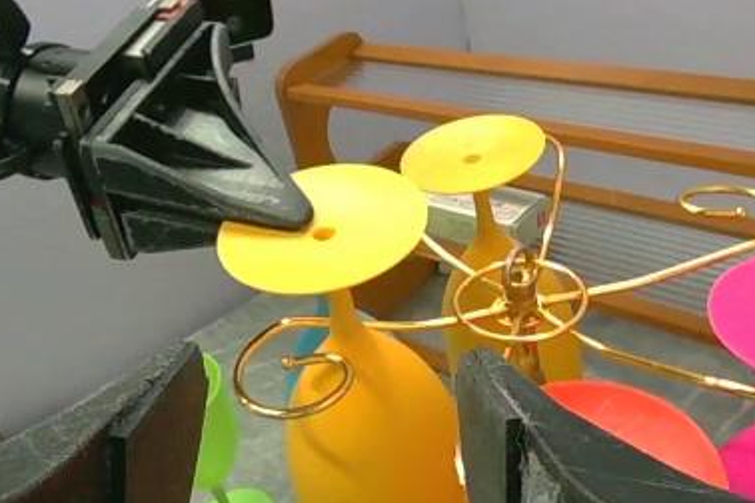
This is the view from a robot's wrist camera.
does the tool need to go right to center on the rack seen at [672, 118]
True or false? true
Give the along-axis distance from the fingertip plane to the rack seen at [672, 118]. Answer in meters. Tell me briefly. Around 0.316 metres to go.
